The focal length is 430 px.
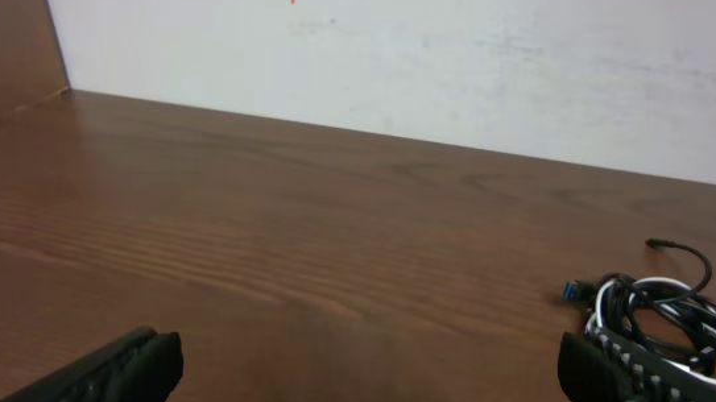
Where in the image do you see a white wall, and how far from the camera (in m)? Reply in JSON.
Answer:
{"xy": [450, 42], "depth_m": 0.544}

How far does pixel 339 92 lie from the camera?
23.76 inches

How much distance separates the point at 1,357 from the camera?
27.3cm

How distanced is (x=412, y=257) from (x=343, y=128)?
297 mm

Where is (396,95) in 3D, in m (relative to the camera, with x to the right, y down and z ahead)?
(0.053, -0.146, 0.591)

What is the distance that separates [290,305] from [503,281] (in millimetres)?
183

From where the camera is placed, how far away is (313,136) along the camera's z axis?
597 millimetres

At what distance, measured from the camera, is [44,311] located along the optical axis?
30.5 cm

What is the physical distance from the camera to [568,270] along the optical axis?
1.277 feet

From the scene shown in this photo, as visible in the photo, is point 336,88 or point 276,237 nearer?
point 276,237

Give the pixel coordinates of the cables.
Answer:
(667, 319)

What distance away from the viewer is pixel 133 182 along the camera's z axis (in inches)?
18.09

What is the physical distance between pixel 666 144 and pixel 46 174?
753 millimetres

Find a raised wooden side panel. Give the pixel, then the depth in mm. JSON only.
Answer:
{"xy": [3, 29], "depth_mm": 563}

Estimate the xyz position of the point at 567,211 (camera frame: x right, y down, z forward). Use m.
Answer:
(0.240, 0.012, 0.481)

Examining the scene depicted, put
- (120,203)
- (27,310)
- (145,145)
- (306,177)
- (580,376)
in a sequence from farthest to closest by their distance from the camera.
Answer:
(145,145)
(306,177)
(120,203)
(27,310)
(580,376)

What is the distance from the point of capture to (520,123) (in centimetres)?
58.0

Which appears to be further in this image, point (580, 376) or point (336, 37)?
point (336, 37)

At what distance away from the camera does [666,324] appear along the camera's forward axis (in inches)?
13.34

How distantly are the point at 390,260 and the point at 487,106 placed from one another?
0.992 ft
